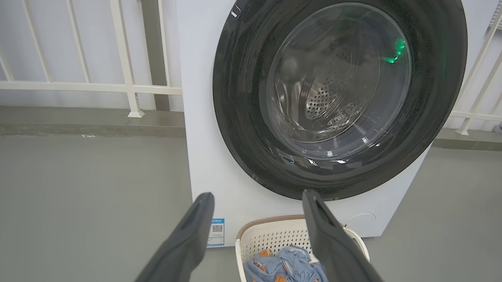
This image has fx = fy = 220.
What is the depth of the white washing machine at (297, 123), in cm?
43.7
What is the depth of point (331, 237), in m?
0.08
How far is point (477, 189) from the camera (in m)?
1.03
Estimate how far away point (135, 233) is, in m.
0.64
